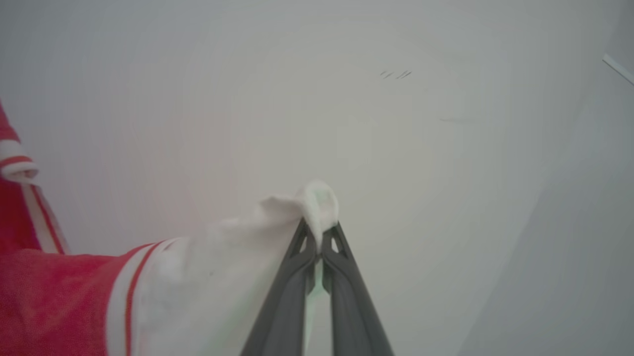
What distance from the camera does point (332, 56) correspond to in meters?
0.263

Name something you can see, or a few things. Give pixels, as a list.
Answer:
- garment (59,296)
